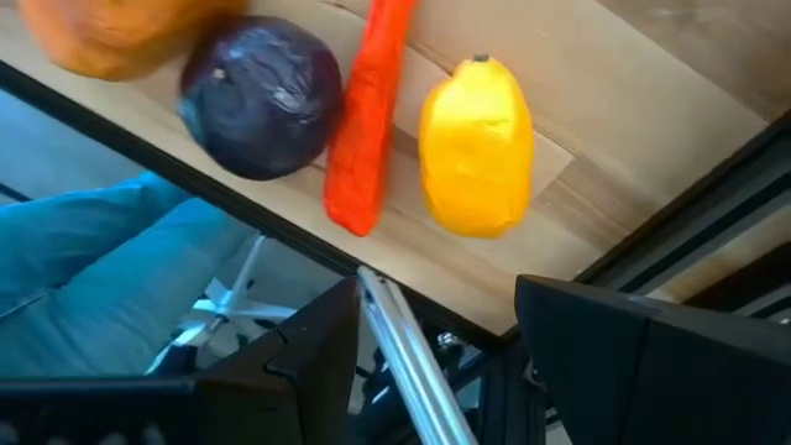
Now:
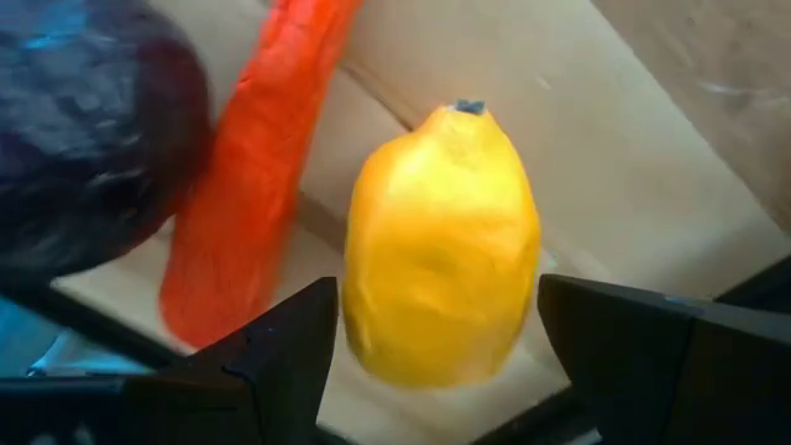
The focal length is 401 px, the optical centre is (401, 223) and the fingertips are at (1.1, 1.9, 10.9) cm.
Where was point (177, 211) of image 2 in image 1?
[329, 145]
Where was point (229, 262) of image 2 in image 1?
[358, 170]
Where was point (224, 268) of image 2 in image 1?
[356, 174]
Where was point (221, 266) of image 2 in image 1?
[355, 173]
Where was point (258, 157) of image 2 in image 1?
[368, 105]
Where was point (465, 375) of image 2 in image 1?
[495, 217]
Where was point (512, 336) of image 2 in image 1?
[520, 192]
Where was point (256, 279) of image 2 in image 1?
[374, 178]
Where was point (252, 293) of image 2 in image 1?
[373, 187]
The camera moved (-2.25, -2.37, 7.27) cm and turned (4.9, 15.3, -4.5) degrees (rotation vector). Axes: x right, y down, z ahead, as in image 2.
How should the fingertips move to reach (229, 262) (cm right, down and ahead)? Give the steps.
Same point in image 1: (358, 170)
Lens distortion: small
Without the rotation = (358, 170) rotated by (-4.9, -15.3, 4.5) degrees = (248, 195)
Disparity in y = 195 − 262 = -67 px
Pixels from centre = 195 − 223 = -28 px
Depth = (focal length × move down − pixels from centre × move ahead) ÷ disparity = (401 × (-2.37) − (-28) × 7.27) ÷ (-67) = (-950.37 − (-203.56)) ÷ (-67) = -746.81 ÷ (-67) = 11.1 cm
Right of the camera = (x − centre x) × depth ÷ focal length = (229 − 401) × 11.1 ÷ 401 = -4.8 cm
Down from the camera = (y − centre y) × depth ÷ focal length = (262 − 223) × 11.1 ÷ 401 = 1.1 cm
From the fingertips = (right, down, depth) − fingertips = (-4.8, 1.1, 11.1) − (1.1, 1.9, 10.9) = (-5.9, -0.8, 0.2) cm
Between the fingers? no
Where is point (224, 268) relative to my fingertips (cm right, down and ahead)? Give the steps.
Same point in image 1: (356, 174)
Lens distortion: small
Without the rotation = (356, 174) rotated by (-4.9, -15.3, 4.5) degrees = (245, 199)
Disparity in y = 199 − 268 = -69 px
Pixels from centre = 199 − 223 = -24 px
Depth = (focal length × move down − pixels from centre × move ahead) ÷ disparity = (401 × (-2.37) − (-24) × 7.27) ÷ (-69) = (-950.37 − (-174.48)) ÷ (-69) = -775.89 ÷ (-69) = 11.2 cm
Right of the camera = (x − centre x) × depth ÷ focal length = (224 − 401) × 11.2 ÷ 401 = -4.9 cm
Down from the camera = (y − centre y) × depth ÷ focal length = (268 − 223) × 11.2 ÷ 401 = 1.3 cm
From the fingertips = (right, down, depth) − fingertips = (-4.9, 1.3, 11.2) − (1.1, 1.9, 10.9) = (-6.0, -0.6, 0.3) cm
Between the fingers? no
